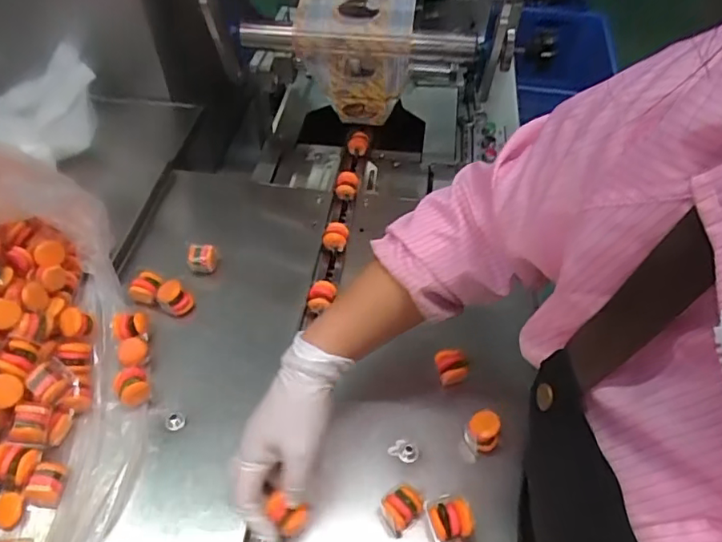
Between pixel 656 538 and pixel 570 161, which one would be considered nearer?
pixel 656 538

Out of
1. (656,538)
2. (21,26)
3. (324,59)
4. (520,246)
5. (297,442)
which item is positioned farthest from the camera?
(21,26)

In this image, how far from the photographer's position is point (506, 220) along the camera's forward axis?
1.300 ft

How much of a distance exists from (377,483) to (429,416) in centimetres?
8.5

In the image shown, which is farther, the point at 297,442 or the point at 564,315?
the point at 297,442

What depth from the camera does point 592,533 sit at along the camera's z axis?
0.889 feet

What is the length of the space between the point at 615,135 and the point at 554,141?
0.225ft

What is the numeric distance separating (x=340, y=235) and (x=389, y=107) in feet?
0.754

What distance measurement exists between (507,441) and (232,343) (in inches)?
12.44

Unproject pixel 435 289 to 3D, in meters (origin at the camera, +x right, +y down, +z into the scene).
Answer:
(0.063, 0.016, 0.469)

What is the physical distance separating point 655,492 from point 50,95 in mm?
813

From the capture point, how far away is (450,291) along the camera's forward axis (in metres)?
0.479

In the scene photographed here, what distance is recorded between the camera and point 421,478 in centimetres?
52.8

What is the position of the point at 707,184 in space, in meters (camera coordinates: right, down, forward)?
(0.144, -0.036, 0.231)

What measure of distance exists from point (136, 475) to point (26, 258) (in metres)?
0.256

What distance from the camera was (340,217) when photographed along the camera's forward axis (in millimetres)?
799

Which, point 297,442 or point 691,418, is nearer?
point 691,418

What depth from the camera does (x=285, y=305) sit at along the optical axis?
3.509ft

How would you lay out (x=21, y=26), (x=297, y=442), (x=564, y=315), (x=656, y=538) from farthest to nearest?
(x=21, y=26) > (x=297, y=442) > (x=564, y=315) > (x=656, y=538)

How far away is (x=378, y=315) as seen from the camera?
0.470m

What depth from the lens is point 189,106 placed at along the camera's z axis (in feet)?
2.976

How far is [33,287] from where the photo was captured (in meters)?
0.563

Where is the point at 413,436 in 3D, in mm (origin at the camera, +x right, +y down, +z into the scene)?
(52, 164, 552)
